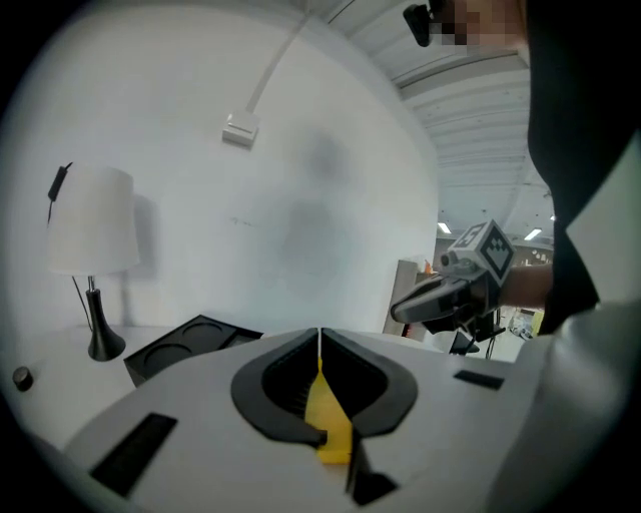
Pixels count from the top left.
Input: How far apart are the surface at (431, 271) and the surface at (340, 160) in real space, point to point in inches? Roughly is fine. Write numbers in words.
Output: thirty-six inches
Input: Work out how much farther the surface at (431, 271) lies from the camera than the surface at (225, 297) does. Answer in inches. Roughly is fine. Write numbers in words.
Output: twenty-one inches
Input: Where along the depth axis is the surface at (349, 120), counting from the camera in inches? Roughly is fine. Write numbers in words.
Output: twenty-three inches
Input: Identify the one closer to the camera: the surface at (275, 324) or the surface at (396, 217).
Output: the surface at (275, 324)
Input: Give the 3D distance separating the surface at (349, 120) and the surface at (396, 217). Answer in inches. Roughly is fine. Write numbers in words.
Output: twenty-four inches
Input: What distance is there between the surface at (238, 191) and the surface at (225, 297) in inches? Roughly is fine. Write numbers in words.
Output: twelve inches
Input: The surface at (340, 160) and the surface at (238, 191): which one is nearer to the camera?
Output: the surface at (238, 191)
